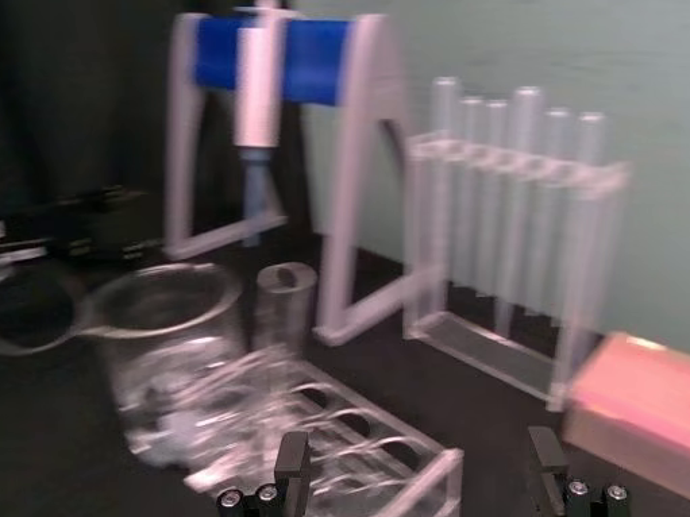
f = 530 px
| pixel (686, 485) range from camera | 321 millimetres |
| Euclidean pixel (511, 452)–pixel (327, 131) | 778 millimetres |
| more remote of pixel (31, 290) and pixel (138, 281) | pixel (31, 290) |
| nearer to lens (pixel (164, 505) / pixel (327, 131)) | pixel (164, 505) |
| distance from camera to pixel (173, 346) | 324 millimetres |
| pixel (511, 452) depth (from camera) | 370 millimetres |
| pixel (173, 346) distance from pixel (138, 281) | 86 millimetres |
